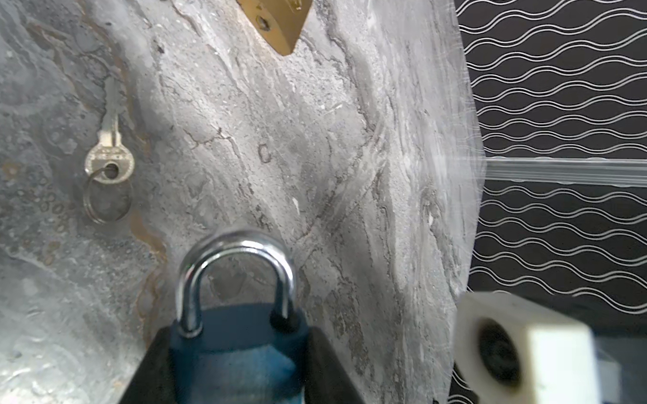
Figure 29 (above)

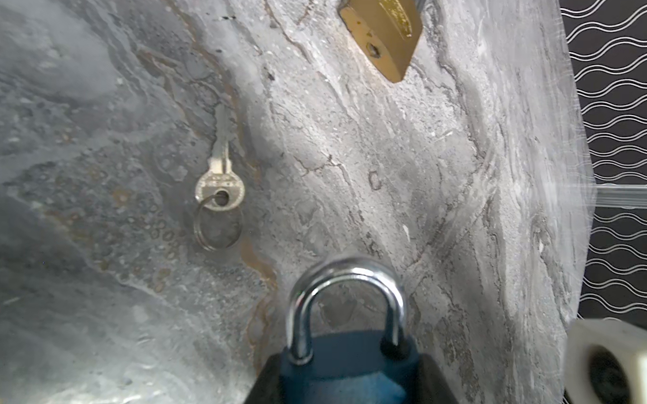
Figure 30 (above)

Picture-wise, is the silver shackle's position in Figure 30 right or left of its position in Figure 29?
Right
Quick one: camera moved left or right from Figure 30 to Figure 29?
Right
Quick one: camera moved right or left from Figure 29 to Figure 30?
Left
